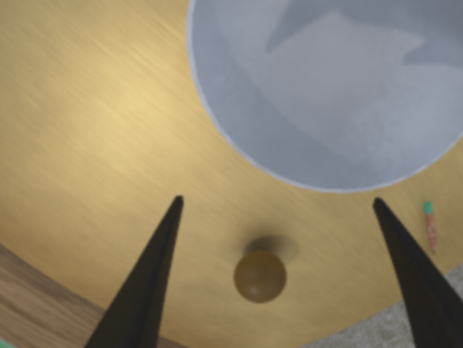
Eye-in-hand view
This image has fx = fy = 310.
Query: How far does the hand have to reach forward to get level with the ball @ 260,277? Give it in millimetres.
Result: About 69 mm along the axis.
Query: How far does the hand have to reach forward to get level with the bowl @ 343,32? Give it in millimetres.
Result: About 109 mm along the axis.
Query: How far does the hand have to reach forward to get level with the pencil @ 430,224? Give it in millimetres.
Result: About 104 mm along the axis.
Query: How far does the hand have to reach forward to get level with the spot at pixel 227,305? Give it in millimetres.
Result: About 114 mm along the axis.
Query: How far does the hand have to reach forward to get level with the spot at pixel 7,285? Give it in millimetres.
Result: About 69 mm along the axis.
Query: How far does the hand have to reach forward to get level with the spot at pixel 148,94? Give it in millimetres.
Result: About 114 mm along the axis.
